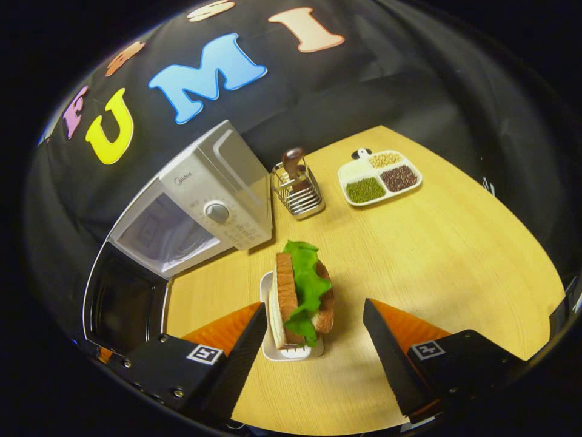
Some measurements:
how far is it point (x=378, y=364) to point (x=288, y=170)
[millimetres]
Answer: 323 millimetres
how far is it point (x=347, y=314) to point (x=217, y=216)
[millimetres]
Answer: 268 millimetres
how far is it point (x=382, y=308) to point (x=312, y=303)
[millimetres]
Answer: 52 millimetres
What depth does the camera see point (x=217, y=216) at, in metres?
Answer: 0.318 metres
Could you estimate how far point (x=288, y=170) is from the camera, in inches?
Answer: 11.0 inches
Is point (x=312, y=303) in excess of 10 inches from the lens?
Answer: nope
